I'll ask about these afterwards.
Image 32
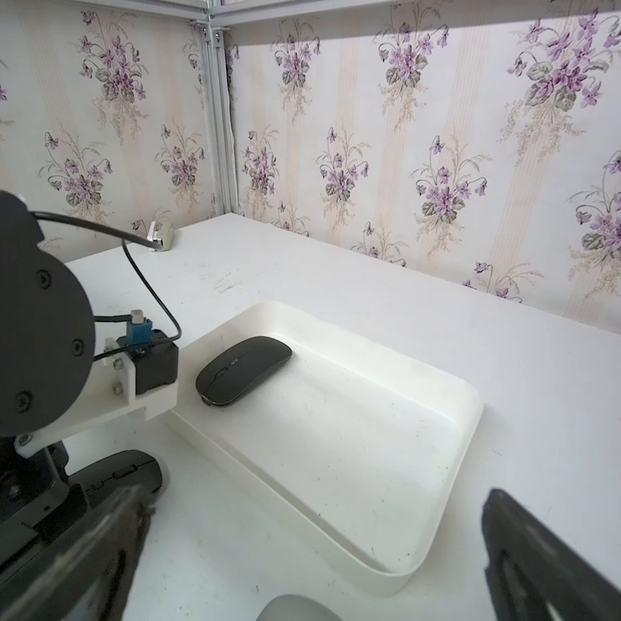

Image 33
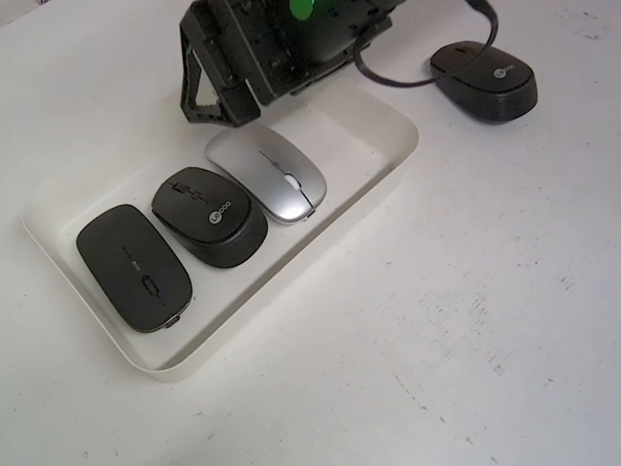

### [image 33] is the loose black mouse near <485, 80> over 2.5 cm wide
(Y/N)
Y.

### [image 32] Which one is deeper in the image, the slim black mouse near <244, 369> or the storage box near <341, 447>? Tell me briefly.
The farther one is the slim black mouse.

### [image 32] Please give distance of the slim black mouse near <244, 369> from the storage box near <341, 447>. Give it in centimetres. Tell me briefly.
It's about 12.3 cm.

